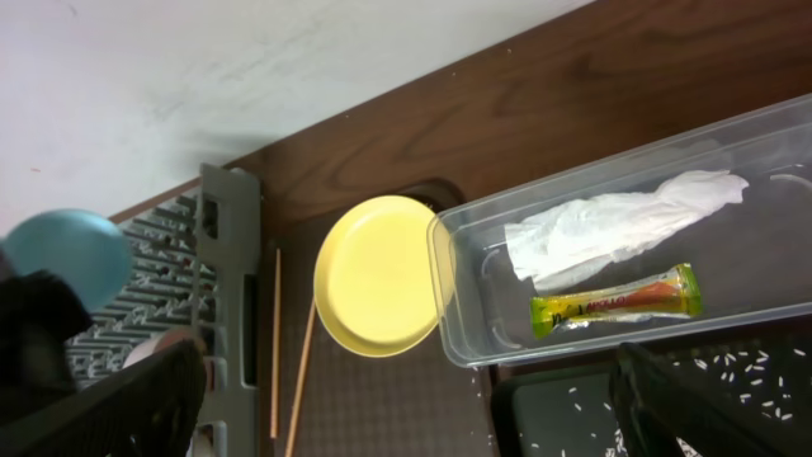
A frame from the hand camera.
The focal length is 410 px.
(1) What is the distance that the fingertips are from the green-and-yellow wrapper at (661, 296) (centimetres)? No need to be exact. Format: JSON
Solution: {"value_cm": 32}
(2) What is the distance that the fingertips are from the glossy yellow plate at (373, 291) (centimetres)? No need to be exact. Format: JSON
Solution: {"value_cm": 40}
